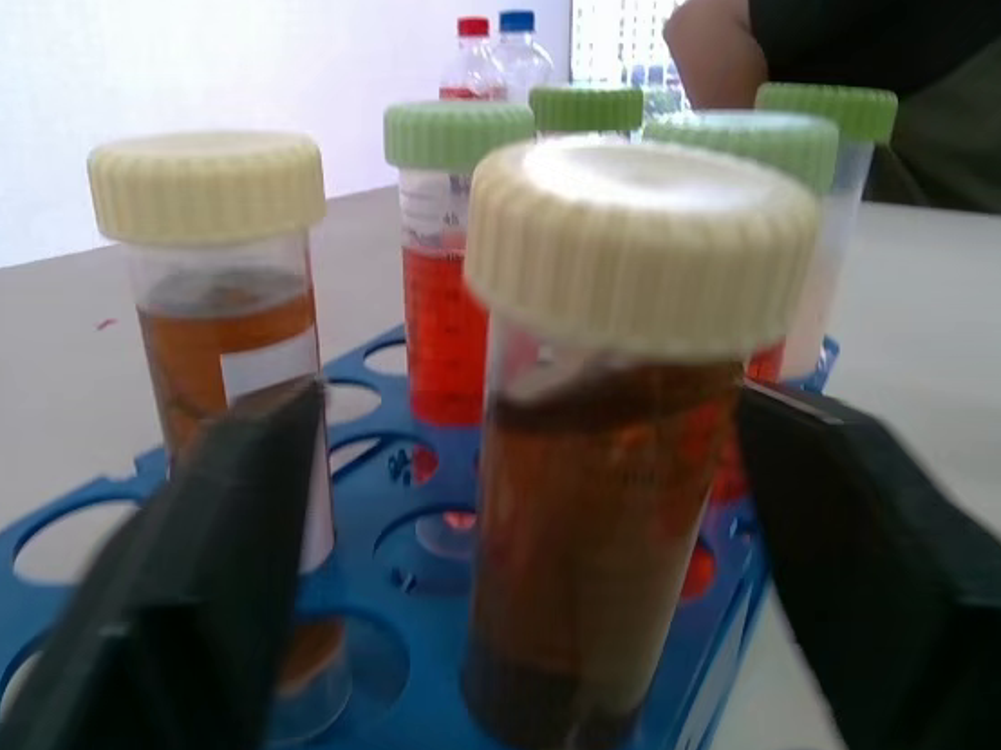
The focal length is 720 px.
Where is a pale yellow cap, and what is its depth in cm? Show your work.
Location: (188, 188)
Edge pixels: (91, 188), (322, 188)
Size in the image = 322 − 91 = 231 px
Actual size ≈ 3.5 cm
Distance from the camera = focal length × actual size / size in the image = 720 × 3.5 / 231 = 10.9 cm
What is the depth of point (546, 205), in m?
0.073
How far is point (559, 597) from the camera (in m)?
0.095
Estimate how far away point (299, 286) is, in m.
0.119
